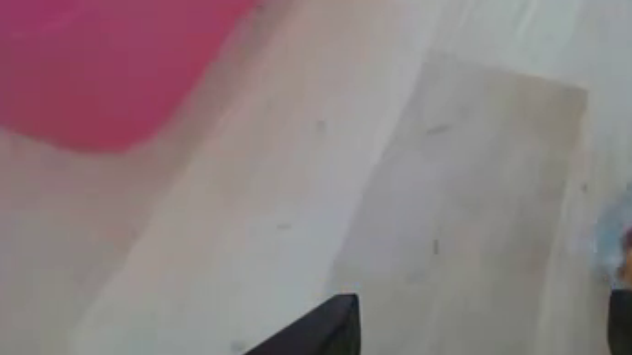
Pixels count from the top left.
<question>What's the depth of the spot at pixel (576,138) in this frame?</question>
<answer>150 mm</answer>
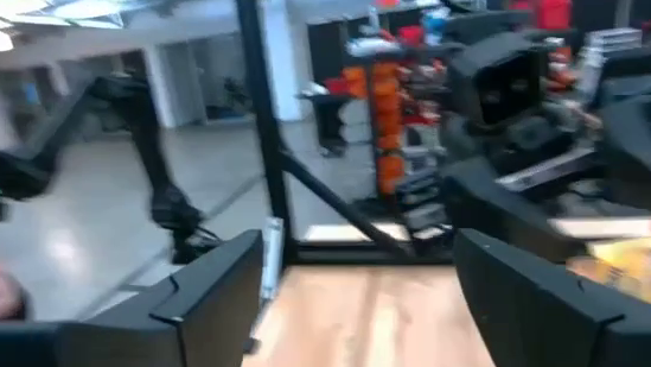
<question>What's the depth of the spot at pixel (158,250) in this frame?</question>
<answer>2886 mm</answer>
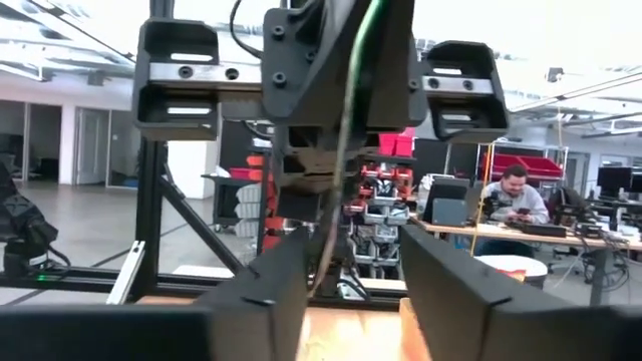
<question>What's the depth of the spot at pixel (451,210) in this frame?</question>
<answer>2194 mm</answer>
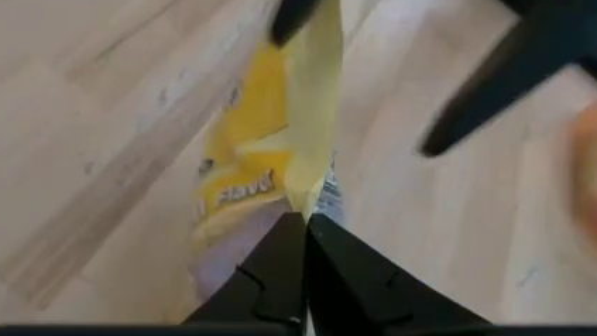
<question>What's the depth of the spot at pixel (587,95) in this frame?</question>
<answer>561 mm</answer>
